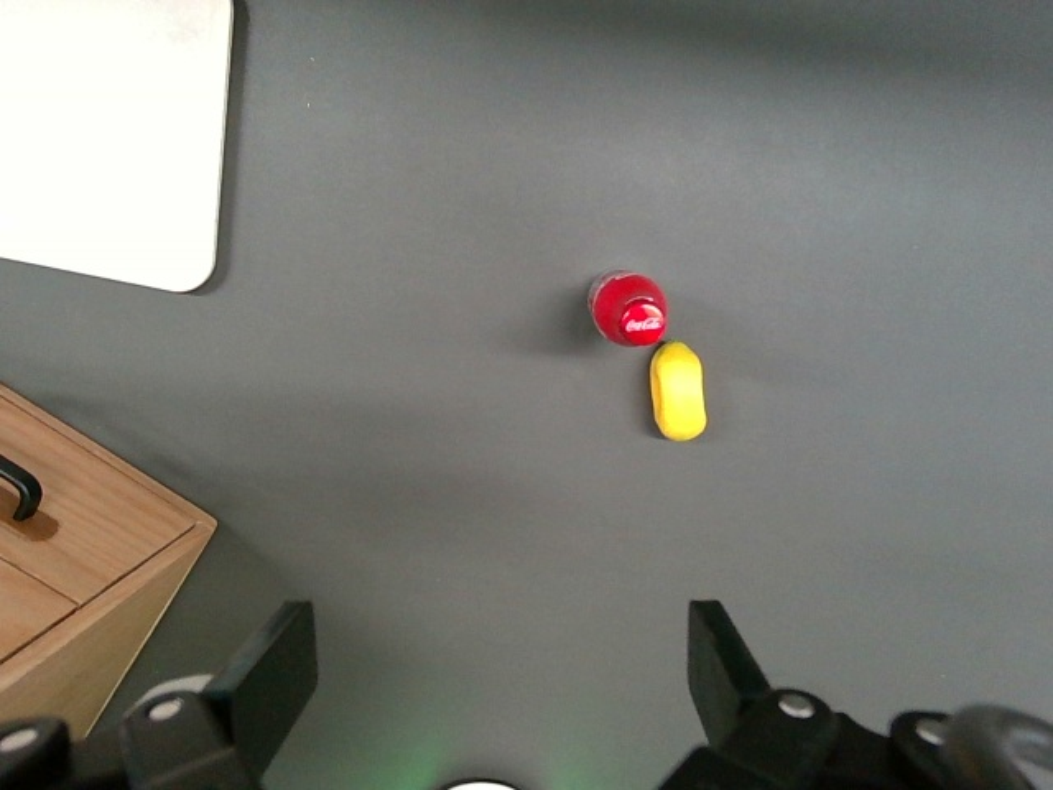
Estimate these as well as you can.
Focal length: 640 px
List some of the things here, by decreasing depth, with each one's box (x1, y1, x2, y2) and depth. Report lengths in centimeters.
white rectangular board: [0, 0, 234, 291], 52.3 cm
yellow oval object: [650, 341, 707, 441], 51.8 cm
wooden drawer cabinet: [0, 387, 216, 737], 46.3 cm
red Coca-Cola bottle: [587, 270, 668, 346], 38.8 cm

